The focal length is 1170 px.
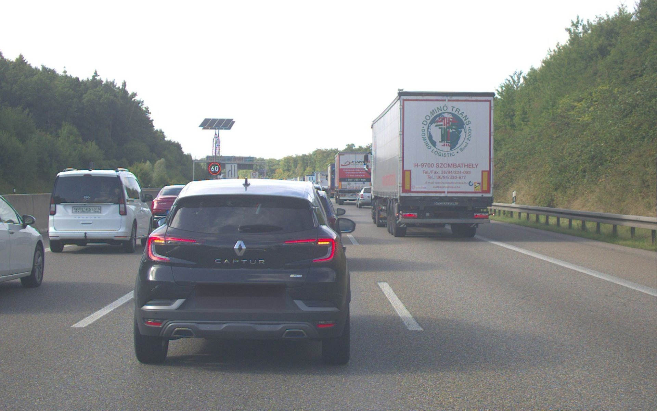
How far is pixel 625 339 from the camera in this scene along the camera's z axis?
1178cm

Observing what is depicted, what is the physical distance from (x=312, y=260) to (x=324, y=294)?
293 millimetres

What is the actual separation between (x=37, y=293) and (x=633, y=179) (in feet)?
114

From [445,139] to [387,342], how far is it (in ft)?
66.0

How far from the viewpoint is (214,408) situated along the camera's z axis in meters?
7.98

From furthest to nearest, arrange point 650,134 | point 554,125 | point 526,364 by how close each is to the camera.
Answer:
1. point 554,125
2. point 650,134
3. point 526,364

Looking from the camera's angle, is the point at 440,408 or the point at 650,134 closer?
the point at 440,408

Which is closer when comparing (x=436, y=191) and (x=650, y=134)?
(x=436, y=191)

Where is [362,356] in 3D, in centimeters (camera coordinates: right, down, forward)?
(32, 136, 1036)

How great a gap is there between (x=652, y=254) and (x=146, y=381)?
18809 mm

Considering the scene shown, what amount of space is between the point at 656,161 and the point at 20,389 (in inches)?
1590

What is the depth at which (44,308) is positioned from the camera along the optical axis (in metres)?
14.1

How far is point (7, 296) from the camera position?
51.2ft

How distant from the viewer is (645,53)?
78.1 meters

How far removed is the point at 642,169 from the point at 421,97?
1935 cm

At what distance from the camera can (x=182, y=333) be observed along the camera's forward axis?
8.99 m

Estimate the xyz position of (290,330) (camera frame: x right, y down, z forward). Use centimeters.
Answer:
(-27, 98, 897)

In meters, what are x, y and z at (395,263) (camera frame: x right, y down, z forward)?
(1.35, 1.19, 22.84)

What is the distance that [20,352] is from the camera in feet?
34.6

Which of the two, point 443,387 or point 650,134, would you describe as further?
point 650,134

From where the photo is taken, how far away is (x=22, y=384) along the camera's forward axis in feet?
29.1

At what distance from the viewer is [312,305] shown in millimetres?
9090

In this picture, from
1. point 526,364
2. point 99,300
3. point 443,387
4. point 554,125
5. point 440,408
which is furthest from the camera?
point 554,125
